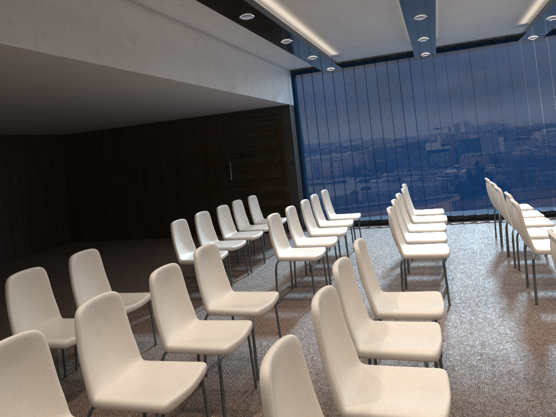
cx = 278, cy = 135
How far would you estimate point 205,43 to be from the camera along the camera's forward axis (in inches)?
236

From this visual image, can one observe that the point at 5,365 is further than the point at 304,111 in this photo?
No

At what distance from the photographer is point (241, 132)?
9534 mm

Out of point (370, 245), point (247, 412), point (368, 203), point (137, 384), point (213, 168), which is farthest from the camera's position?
point (213, 168)

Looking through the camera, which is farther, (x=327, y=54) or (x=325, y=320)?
(x=327, y=54)

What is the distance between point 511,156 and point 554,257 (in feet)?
18.8

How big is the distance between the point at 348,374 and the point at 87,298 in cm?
261

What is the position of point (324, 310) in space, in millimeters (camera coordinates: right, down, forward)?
(224, 835, 2267)

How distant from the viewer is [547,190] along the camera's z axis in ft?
26.3

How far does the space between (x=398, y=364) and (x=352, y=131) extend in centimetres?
595

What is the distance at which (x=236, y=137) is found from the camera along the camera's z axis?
9.57 metres

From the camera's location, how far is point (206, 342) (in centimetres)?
289

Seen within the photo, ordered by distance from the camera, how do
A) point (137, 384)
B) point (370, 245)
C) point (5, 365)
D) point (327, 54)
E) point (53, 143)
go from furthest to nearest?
point (53, 143), point (327, 54), point (370, 245), point (137, 384), point (5, 365)

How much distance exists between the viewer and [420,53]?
7725 mm

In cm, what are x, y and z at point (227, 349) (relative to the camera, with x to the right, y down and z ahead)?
(-30, 125, 278)

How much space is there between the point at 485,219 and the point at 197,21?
20.1ft

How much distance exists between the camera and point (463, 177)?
8.41m

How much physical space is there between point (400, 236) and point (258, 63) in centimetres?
395

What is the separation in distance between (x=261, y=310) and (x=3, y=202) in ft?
25.6

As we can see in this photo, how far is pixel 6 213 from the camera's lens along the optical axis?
9.26m

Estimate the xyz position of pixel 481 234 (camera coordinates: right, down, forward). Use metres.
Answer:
(3.11, 1.52, 7.26)

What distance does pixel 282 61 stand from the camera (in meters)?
8.38

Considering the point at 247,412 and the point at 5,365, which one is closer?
the point at 5,365
